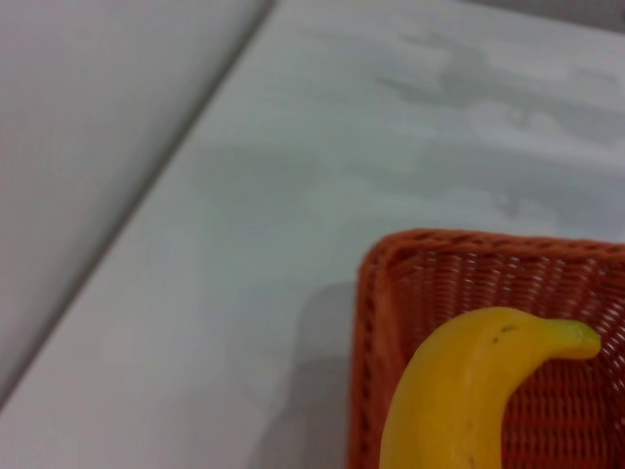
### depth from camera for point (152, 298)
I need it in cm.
It's about 42 cm away.

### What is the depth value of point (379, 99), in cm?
Roughly 54 cm.

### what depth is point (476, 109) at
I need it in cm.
The camera is 53 cm from point (476, 109).

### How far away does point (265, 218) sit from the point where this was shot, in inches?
I'd estimate 18 in.

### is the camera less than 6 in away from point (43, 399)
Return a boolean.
False

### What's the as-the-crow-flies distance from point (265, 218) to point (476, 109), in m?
Around 0.22 m.

